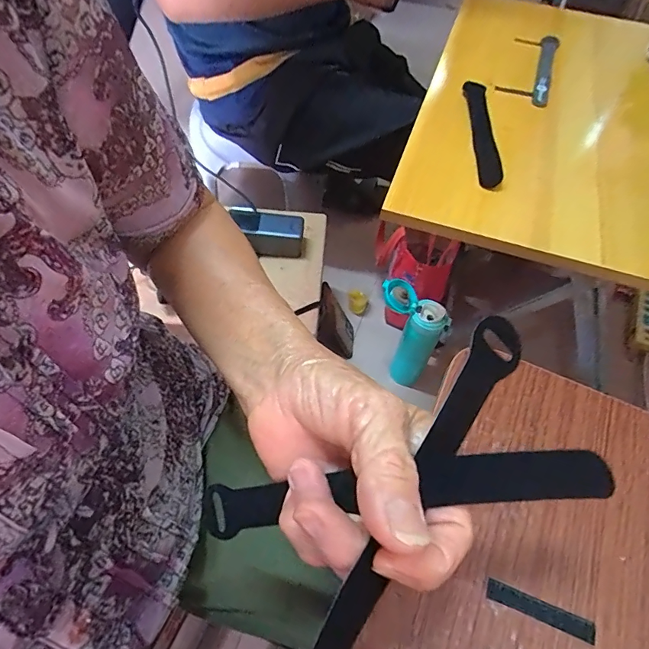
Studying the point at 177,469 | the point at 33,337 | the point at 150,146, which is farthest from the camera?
the point at 177,469

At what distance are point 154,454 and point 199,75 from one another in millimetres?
707

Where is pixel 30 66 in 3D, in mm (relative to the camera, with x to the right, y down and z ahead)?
(-111, -97, 165)

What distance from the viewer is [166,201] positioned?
27.3 cm

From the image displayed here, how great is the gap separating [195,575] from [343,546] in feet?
0.78

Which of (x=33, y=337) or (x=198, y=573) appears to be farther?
(x=198, y=573)

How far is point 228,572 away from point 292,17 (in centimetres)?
76.2

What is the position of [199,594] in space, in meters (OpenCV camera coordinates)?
(-0.098, 0.212, 0.344)

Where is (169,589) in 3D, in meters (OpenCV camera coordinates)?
(-0.104, 0.178, 0.295)

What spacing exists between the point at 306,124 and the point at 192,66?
236 mm

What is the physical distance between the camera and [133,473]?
26.1 cm

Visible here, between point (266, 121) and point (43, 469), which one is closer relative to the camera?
point (43, 469)

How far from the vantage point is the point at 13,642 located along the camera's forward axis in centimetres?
20.5

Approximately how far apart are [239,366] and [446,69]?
3.508ft

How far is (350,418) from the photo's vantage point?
17.5cm

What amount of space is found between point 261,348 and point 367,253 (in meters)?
1.12

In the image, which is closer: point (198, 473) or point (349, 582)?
point (349, 582)

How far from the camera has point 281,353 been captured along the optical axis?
8.47 inches

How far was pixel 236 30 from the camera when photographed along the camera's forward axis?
27.28 inches

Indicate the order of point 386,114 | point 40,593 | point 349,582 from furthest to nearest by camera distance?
point 386,114 → point 40,593 → point 349,582

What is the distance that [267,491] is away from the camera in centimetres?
21.6

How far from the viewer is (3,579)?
0.661ft

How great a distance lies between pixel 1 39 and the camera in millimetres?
156
